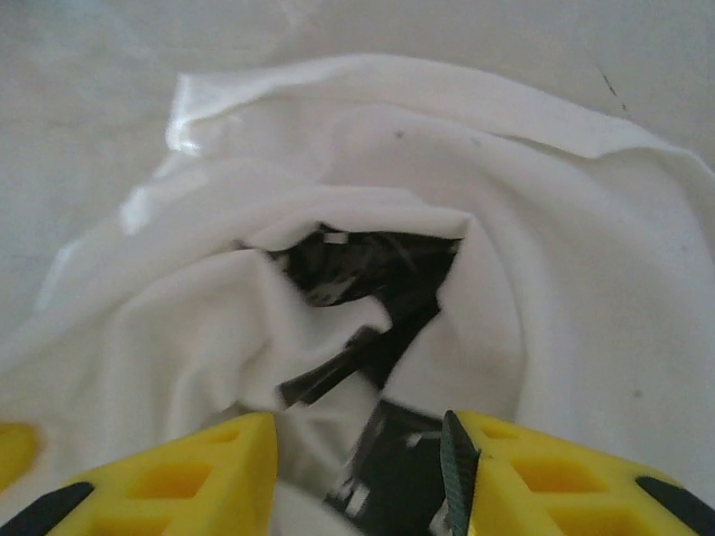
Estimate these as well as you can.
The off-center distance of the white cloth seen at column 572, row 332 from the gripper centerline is 3 inches to the right.
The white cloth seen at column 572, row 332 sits 6 inches from the camera.
